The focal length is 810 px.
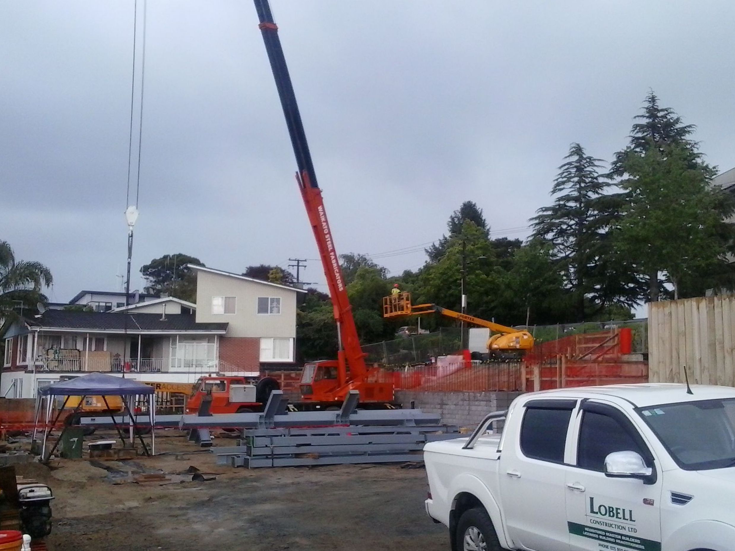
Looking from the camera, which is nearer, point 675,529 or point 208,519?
point 675,529

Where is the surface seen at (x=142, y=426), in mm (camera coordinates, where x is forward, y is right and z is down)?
(20551, -5685, 3815)

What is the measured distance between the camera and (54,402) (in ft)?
86.0

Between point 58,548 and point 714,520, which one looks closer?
point 714,520

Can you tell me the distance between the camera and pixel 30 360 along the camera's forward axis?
46036 mm

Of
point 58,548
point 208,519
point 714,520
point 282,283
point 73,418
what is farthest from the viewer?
point 282,283

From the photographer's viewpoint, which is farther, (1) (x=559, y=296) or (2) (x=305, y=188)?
(1) (x=559, y=296)

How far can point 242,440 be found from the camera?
814 inches

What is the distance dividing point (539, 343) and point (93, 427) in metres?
16.7

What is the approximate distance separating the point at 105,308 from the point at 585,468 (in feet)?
238

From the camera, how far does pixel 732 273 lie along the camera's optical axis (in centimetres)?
4543

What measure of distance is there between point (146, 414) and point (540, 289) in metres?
30.6

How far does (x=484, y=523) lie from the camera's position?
7.19m

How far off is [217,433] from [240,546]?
18.8m

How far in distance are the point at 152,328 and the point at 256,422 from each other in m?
31.1

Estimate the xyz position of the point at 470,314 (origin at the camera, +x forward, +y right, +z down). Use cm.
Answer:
(6150, 778, 296)

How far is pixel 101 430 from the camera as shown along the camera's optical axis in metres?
32.4

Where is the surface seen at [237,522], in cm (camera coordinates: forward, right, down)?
(1196, -192, 363)

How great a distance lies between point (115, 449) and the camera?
22274 millimetres

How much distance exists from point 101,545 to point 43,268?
37983 millimetres

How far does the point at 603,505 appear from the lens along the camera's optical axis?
5775mm

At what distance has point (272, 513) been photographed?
12.7 metres

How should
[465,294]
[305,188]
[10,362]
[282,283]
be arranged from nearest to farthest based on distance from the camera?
[305,188], [10,362], [465,294], [282,283]
